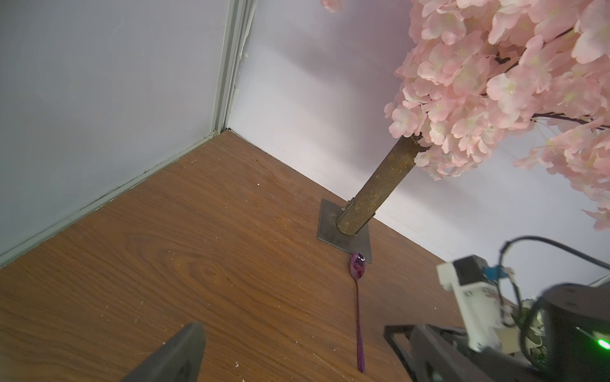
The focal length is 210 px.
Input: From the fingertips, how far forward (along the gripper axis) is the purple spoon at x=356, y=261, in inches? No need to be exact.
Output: 12 inches
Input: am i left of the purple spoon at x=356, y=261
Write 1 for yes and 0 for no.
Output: 1
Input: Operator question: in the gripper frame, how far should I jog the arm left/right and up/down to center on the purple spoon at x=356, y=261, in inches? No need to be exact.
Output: right: 5 inches / down: 9 inches
